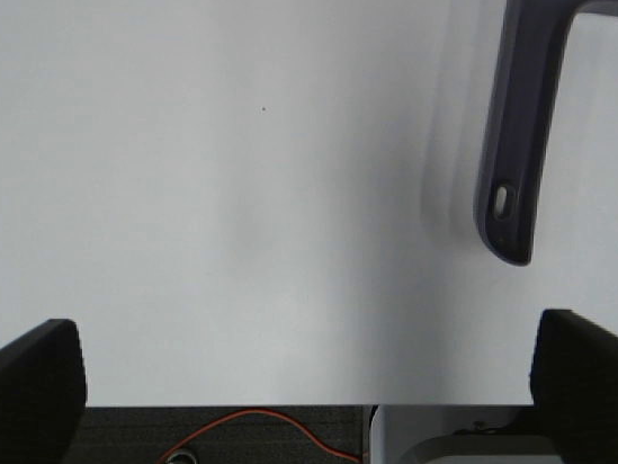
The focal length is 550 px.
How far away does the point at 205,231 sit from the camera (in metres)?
0.35

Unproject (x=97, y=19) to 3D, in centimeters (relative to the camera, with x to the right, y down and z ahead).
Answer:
(-13.0, -13.0, 33.7)

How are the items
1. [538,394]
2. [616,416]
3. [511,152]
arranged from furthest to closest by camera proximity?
[511,152] > [538,394] > [616,416]

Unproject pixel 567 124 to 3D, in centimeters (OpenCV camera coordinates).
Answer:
(15.9, -6.6, 34.3)

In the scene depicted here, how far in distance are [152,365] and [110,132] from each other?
0.496 feet

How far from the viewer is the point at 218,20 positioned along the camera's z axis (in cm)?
33.7

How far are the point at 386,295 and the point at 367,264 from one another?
0.078ft

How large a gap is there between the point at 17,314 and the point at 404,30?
11.95 inches

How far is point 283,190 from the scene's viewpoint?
34.9cm

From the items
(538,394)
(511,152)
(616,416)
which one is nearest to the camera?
(616,416)

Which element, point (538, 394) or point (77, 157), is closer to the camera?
point (538, 394)

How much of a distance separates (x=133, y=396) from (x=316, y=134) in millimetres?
208

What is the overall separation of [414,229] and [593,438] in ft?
0.83

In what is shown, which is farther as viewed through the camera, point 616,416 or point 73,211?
point 73,211

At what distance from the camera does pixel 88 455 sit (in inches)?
51.62

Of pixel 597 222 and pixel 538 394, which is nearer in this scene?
pixel 538 394

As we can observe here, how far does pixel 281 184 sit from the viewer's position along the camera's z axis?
13.72 inches

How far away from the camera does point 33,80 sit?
34.2 centimetres

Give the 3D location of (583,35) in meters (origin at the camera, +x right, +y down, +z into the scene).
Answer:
(0.167, -0.119, 0.336)

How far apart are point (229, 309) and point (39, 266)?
123mm

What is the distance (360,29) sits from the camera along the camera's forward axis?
1.105 ft

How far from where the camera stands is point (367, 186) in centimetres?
34.8

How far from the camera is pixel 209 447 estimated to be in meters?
1.30
